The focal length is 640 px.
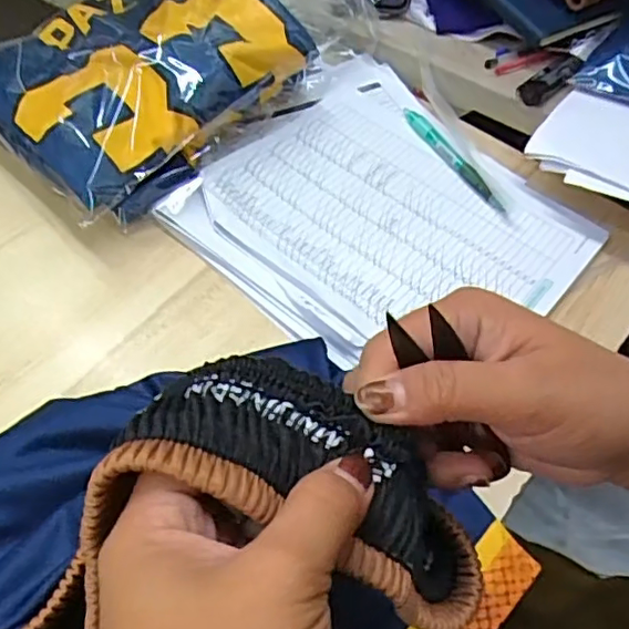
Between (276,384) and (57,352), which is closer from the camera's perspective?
(276,384)

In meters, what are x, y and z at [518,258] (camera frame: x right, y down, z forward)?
(0.161, -0.044, 0.499)

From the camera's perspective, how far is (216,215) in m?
0.49

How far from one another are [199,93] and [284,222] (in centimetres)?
11.6

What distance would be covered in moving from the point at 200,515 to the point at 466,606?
0.363ft

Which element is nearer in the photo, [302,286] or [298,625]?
[298,625]

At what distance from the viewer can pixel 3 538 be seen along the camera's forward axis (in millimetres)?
323

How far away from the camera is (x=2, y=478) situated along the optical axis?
1.093 feet

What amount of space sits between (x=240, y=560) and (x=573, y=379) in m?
0.12

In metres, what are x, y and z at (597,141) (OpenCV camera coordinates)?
(0.232, -0.142, 0.519)

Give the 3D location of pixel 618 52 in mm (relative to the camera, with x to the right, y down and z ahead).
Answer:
(266, -229, 554)

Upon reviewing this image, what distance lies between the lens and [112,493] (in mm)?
184

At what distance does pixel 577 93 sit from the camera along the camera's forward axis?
0.55 meters

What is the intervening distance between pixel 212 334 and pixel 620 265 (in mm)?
326

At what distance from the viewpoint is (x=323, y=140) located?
56.5 cm

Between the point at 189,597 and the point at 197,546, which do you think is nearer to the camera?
the point at 189,597

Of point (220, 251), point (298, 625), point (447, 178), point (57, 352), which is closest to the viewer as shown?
point (298, 625)

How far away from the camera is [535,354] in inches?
8.35

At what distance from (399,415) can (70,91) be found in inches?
16.24

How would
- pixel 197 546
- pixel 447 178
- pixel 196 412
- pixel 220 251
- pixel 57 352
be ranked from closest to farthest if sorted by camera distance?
1. pixel 197 546
2. pixel 196 412
3. pixel 57 352
4. pixel 220 251
5. pixel 447 178

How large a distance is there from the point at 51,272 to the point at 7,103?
0.14 metres

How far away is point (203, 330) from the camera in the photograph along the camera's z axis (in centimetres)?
45.3

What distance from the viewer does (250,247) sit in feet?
1.58
